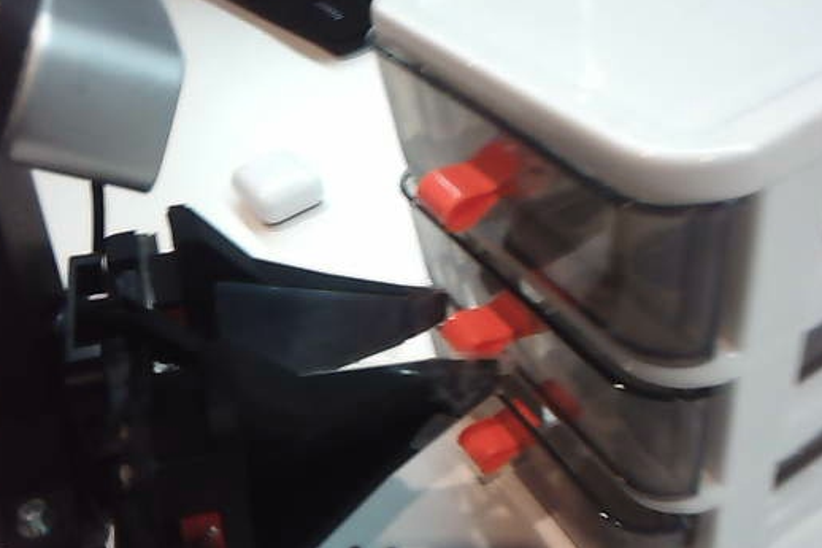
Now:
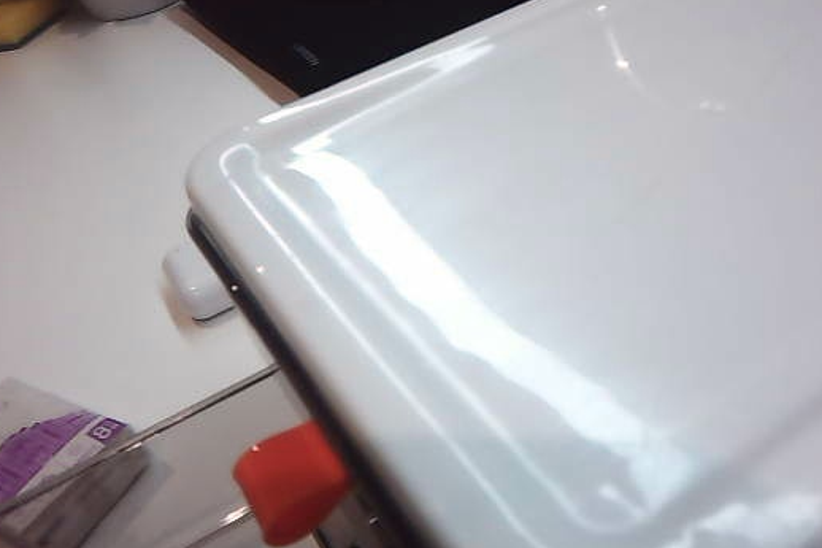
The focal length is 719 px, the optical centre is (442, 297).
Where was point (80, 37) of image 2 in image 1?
hidden
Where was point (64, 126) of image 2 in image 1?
hidden
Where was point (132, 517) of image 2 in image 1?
hidden
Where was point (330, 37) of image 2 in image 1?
out of view
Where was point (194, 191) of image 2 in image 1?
[386, 14]
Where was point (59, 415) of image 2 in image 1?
hidden
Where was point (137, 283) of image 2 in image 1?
[203, 201]
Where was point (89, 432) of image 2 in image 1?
hidden
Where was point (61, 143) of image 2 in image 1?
hidden
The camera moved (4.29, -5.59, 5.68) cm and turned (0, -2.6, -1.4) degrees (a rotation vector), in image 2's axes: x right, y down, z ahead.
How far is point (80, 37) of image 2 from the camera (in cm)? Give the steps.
In image 1: hidden, so can't triangulate
Depth by eye: about 76.2 cm
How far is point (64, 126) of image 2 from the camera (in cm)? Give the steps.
In image 1: hidden, so can't triangulate
Depth by eye: about 59.1 cm
